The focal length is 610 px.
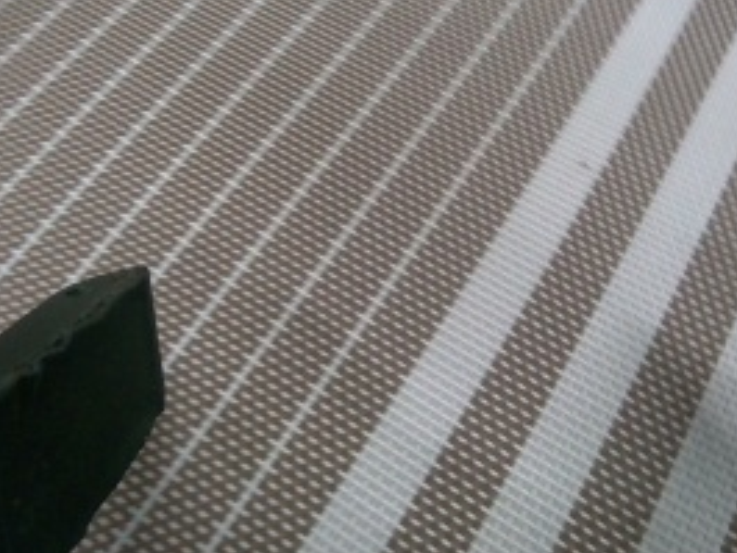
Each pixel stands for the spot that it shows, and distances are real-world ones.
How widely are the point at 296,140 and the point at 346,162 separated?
0.47 inches

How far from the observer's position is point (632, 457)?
0.100m

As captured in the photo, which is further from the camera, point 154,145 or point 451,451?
point 154,145

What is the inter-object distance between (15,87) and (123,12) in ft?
0.096

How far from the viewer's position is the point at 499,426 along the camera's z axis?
0.336ft

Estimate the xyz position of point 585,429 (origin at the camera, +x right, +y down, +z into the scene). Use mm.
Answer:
(37, 26, 102)

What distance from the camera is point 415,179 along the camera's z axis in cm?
12.0

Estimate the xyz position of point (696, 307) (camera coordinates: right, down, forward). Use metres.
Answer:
(0.061, 0.006, 0.108)

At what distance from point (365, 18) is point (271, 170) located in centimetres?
4.4

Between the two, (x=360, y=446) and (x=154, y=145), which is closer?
(x=360, y=446)

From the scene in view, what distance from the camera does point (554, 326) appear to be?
0.108 m

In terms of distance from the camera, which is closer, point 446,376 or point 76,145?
point 446,376

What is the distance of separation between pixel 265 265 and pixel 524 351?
5.0 centimetres

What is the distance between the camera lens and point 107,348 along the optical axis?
0.073 metres

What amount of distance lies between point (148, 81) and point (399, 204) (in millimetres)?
62

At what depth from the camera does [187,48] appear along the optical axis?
0.135m

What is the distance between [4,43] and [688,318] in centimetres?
15.6

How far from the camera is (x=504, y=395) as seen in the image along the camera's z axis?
104 mm

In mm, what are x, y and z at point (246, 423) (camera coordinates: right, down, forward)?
(-21, 25, 105)

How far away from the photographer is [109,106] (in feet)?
0.427

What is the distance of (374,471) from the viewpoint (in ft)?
0.332
